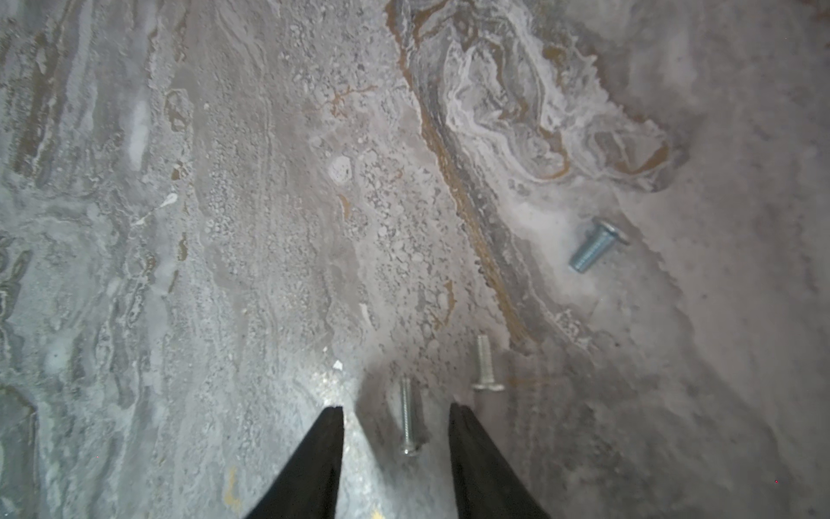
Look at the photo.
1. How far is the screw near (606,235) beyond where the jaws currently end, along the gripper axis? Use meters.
Approximately 0.021 metres.
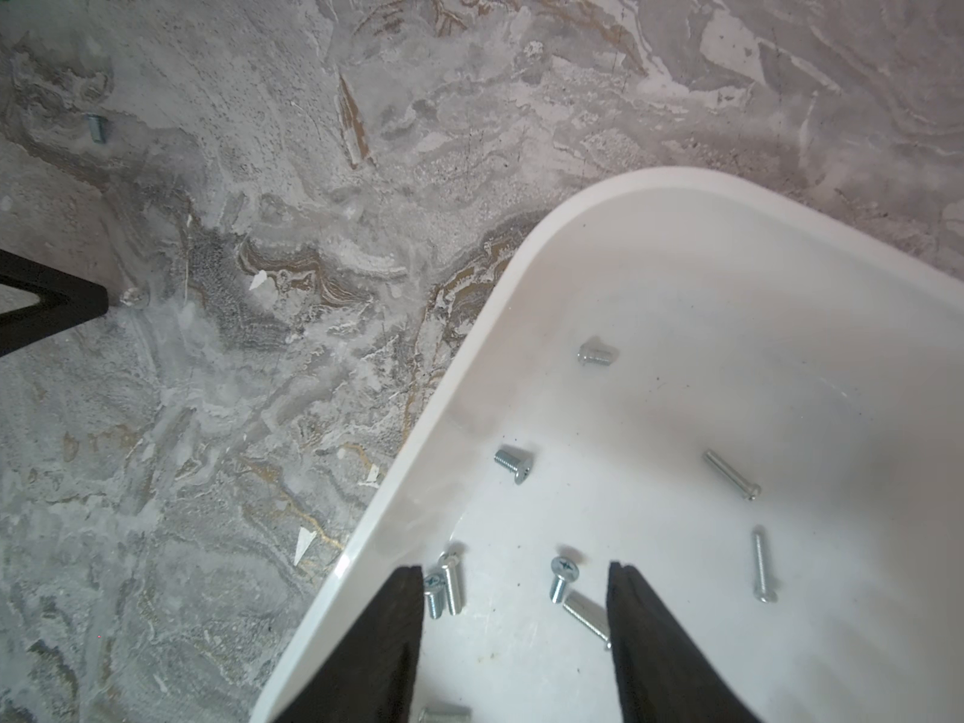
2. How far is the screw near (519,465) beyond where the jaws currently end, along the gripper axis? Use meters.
Approximately 0.076 metres.
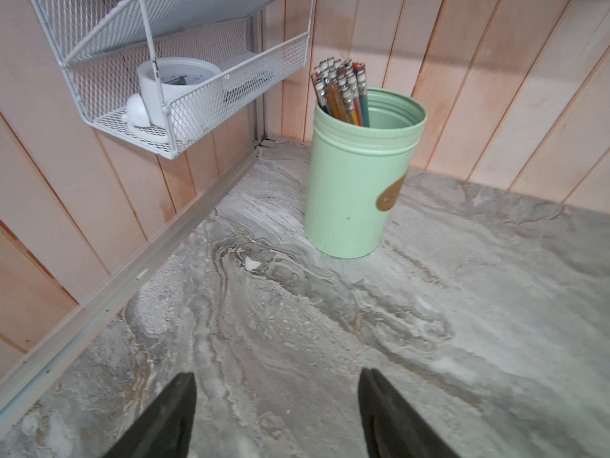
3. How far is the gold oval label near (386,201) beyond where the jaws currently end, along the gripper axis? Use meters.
Approximately 0.195 metres.
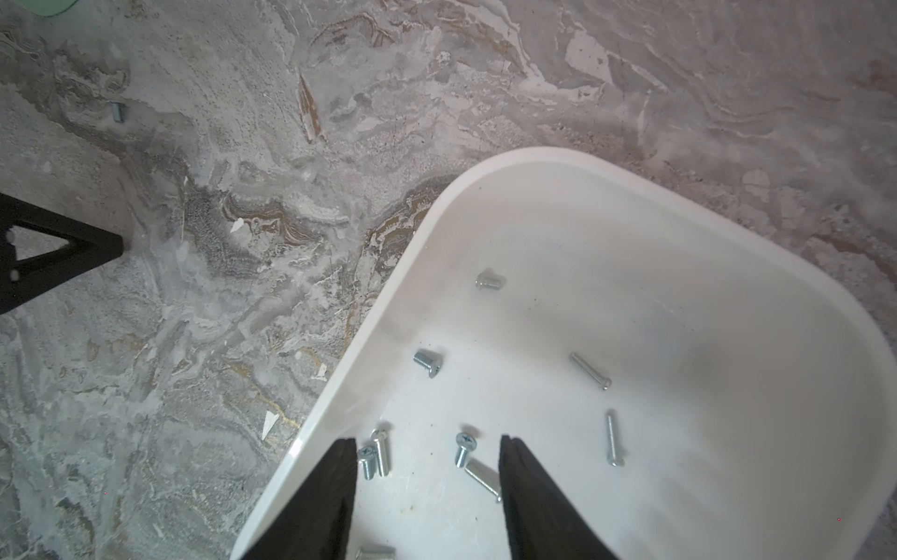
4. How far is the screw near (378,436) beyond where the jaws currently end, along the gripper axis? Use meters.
Approximately 0.066 metres.
